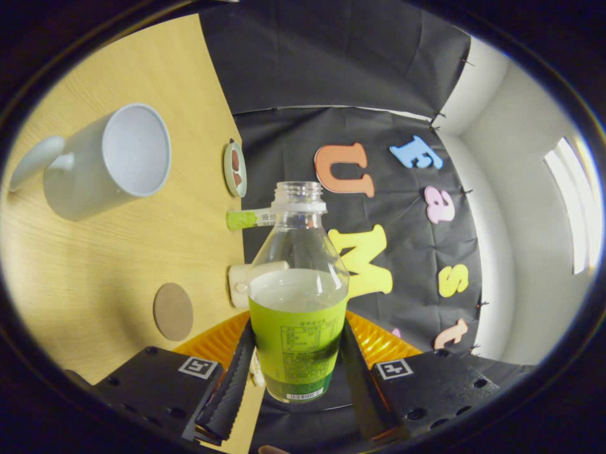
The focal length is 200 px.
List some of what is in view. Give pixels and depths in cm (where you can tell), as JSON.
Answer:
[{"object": "white cup", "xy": [105, 160]}, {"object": "desk", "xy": [99, 277]}, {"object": "coaster", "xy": [173, 312], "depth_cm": 27.2}, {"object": "uncapped bottle", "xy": [298, 296], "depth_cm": 9.5}]

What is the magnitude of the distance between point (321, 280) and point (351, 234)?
0.77 metres

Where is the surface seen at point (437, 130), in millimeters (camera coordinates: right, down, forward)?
(1109, -919, 1207)

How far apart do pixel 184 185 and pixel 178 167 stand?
0.05 meters

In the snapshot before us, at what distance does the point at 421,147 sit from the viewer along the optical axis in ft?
3.43

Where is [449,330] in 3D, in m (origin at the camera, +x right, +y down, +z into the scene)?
(0.833, 0.666, 0.762)

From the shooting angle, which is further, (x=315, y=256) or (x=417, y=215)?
(x=417, y=215)

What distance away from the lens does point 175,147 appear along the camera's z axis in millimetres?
329

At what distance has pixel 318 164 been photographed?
2.978 ft

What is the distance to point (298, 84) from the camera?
0.80m

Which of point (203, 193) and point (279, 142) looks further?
point (279, 142)

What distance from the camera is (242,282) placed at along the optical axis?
509mm

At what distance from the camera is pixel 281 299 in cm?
9.5

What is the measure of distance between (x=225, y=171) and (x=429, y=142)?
1.29 metres

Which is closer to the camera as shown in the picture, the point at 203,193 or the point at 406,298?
the point at 203,193

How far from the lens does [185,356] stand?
0.06 m

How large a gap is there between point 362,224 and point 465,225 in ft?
2.44

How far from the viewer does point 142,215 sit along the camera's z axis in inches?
9.11
